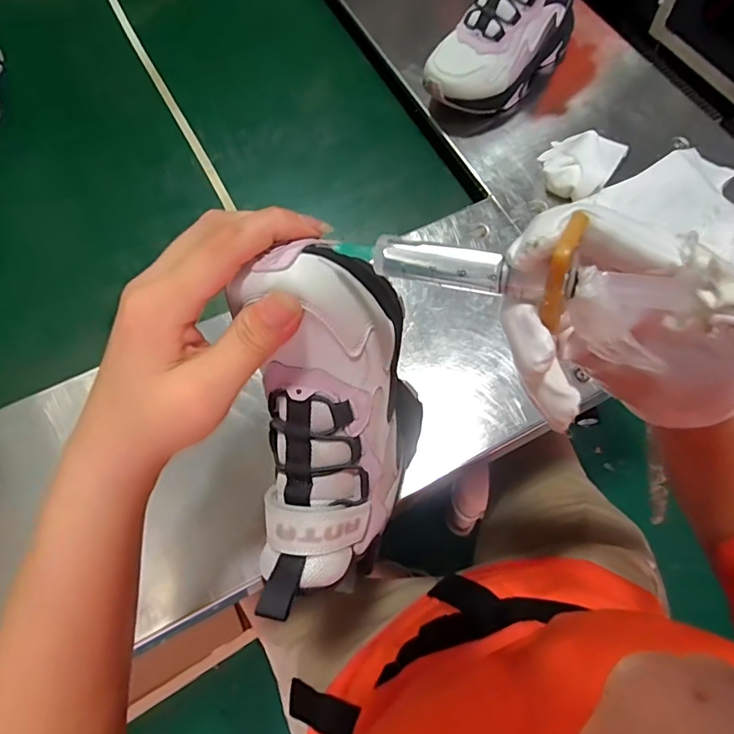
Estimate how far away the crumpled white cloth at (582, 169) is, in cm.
52.8
